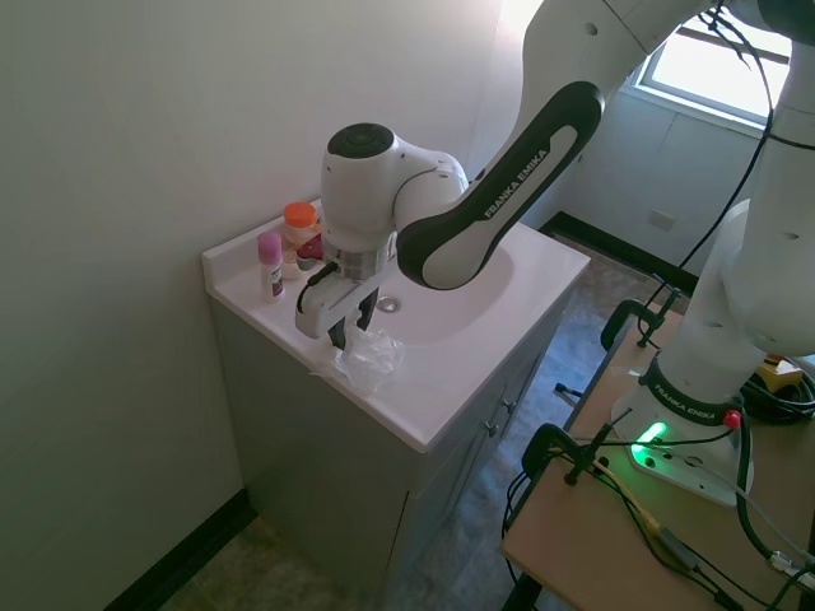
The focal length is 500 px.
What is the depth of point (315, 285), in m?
0.610
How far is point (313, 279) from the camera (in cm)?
60.9
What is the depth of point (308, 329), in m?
0.647
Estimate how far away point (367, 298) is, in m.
0.759
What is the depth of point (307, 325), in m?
0.644
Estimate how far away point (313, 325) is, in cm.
63.8
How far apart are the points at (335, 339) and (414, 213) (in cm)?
28.0
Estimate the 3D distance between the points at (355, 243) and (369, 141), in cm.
12.1
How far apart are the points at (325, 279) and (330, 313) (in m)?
0.052
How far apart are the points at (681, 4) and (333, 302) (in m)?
0.472
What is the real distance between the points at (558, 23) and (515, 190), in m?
0.148
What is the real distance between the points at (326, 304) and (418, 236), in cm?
17.9
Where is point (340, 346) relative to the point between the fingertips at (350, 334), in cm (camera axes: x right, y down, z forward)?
-1.1, 1.7, -3.5
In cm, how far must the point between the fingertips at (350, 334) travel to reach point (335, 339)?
5.2
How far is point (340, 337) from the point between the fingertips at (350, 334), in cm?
5.4
